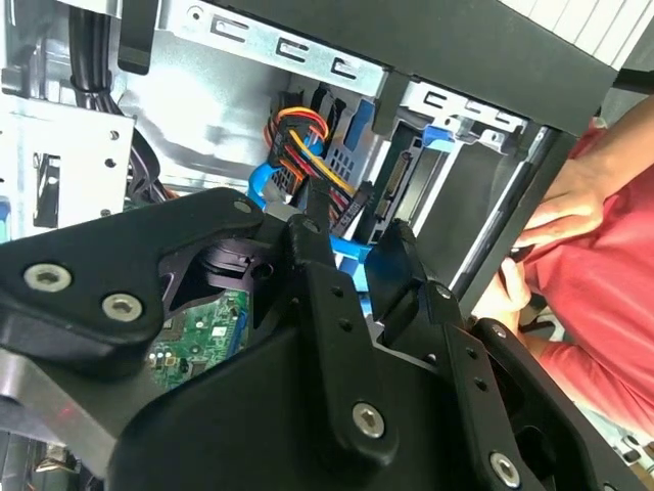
Is pixel (x=504, y=99) further away from the camera than pixel (x=344, y=99)? no
How far back from the lens is pixel (x=91, y=461)? (Unit: cm) 5.9cm
How far does the camera sit from pixel (x=593, y=48)? (Unit: cm) 42.9cm
Order pixel (x=651, y=237) and pixel (x=35, y=287) by distance to the camera: which is closest? pixel (x=35, y=287)
Could you estimate how far pixel (x=408, y=310) is from the camera? (Unit: cm) 12.3cm
